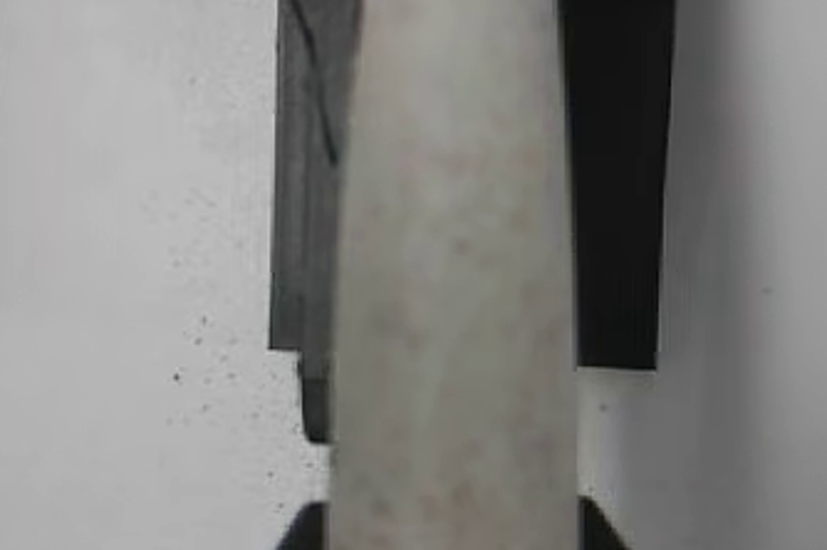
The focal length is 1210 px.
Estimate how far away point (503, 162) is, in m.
0.087
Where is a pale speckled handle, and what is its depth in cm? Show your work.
Pixel: (454, 484)
Endpoints: (340, 289), (570, 289)
Span in pixels = 570 − 340 = 230 px
Physical span ≈ 1.7 cm
Distance = focal length × physical span / span in pixels = 1210 × 1.7 / 230 = 8.9 cm
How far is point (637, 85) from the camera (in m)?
0.240
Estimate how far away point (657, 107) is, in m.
0.240
